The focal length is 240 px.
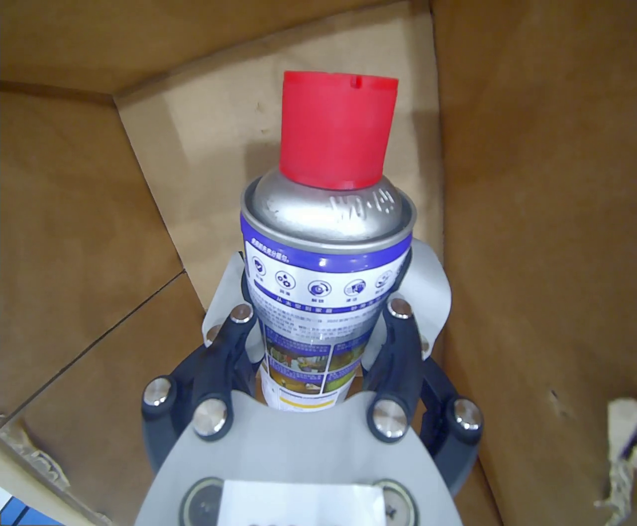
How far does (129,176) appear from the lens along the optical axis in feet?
0.553

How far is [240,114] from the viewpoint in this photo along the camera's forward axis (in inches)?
6.12

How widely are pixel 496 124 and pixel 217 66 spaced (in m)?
0.161

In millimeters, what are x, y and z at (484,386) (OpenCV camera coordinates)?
(106, 84, 141)

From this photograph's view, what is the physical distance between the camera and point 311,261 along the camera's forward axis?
6.9 centimetres

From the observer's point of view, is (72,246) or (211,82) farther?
(211,82)

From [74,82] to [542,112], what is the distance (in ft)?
0.736

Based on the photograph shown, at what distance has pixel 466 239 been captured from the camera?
0.140m

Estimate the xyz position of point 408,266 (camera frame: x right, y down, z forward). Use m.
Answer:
(0.037, 0.006, 0.094)

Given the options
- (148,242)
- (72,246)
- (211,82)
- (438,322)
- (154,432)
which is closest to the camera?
(154,432)

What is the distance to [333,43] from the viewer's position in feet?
0.438

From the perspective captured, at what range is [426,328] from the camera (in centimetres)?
8.5

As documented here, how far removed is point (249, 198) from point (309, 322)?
0.159 ft

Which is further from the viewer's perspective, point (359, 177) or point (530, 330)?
point (530, 330)

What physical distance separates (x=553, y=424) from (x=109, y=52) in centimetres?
25.8

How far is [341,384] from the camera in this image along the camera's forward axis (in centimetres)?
11.3

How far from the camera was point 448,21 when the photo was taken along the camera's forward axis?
10.6 cm

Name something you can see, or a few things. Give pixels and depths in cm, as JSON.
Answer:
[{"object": "cardboard box", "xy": [522, 198], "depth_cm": 8.4}, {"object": "red plastic cap", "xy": [338, 134], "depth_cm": 6.3}, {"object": "spray can", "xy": [325, 233], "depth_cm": 6.8}]
